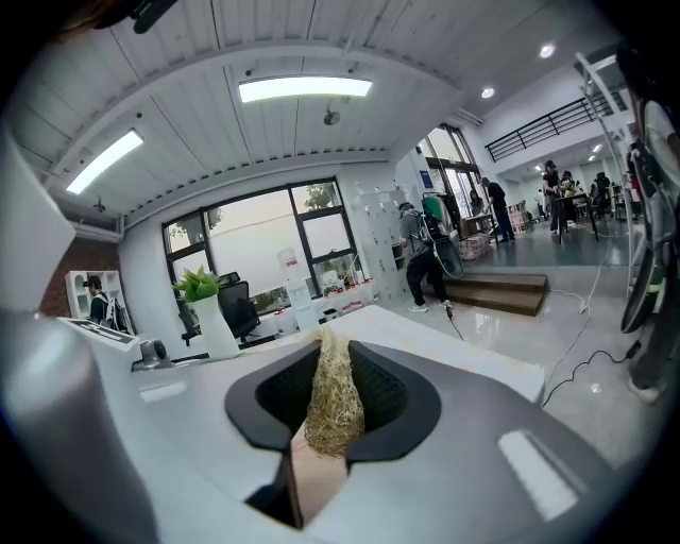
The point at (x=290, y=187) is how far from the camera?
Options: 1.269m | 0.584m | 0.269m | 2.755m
2.755m
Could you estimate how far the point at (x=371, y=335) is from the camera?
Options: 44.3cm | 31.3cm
44.3cm
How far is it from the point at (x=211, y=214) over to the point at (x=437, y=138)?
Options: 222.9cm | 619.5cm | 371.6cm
619.5cm
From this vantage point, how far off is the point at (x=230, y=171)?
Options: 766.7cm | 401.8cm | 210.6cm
210.6cm
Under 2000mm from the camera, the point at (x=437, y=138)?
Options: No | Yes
No
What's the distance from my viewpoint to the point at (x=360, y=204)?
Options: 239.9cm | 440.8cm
239.9cm
